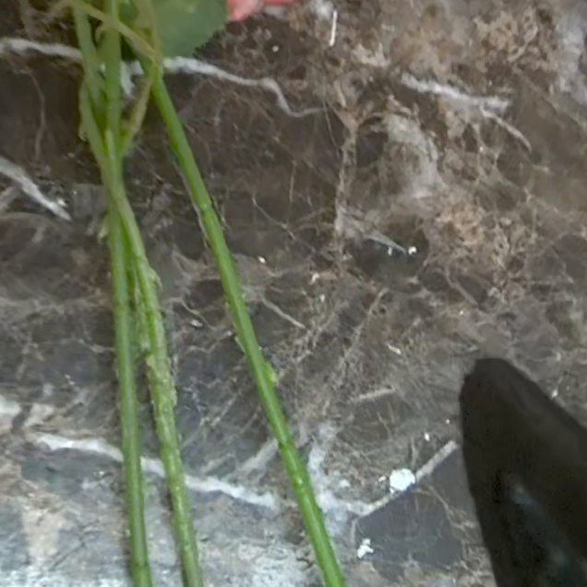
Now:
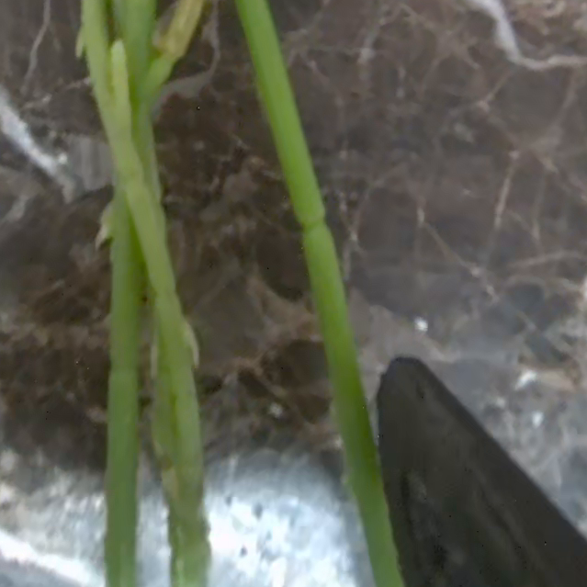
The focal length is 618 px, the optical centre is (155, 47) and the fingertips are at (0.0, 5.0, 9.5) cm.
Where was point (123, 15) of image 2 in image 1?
[106, 115]
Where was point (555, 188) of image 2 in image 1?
[315, 176]
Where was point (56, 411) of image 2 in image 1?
[74, 352]
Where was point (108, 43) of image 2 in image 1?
[101, 130]
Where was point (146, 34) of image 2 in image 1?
[119, 123]
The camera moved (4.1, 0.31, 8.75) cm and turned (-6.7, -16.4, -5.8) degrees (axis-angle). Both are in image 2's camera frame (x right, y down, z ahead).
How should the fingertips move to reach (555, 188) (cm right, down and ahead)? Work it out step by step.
In image 1: (315, 176)
Lens distortion: small, but non-square pixels can throw off triangulation
Depth by eye ≈ 11.2 cm
Right of the camera ≈ 7.3 cm
Down from the camera ≈ 2.4 cm
From the fingertips = (right, down, depth) - fingertips = (7.3, 2.4, 11.2) - (0.0, 5.0, 9.5) = (7.3, -2.6, 1.7) cm
Between the fingers? no
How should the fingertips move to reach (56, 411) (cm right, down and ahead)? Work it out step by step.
In image 1: (74, 352)
Lens distortion: small
Corrected for the turn = (74, 352) rotated by (6.7, 16.4, 5.8) degrees = (226, 265)
Shift in x = 226 - 56 = 170 px
Pixels from centre = 226 - 155 = 71 px
Depth = (focal length · move right - pixels from centre · move ahead) / shift = (618 · 4.1 - 71 · 8.75) / 170 = (2533.8 - 621.25) / 170 = 1912.55 / 170 = 11.3 cm
Right of the camera ≈ -1.8 cm
Down from the camera ≈ 6.3 cm
From the fingertips = (right, down, depth) - fingertips = (-1.8, 6.3, 11.3) - (0.0, 5.0, 9.5) = (-1.8, 1.3, 1.8) cm
Between the fingers? maybe
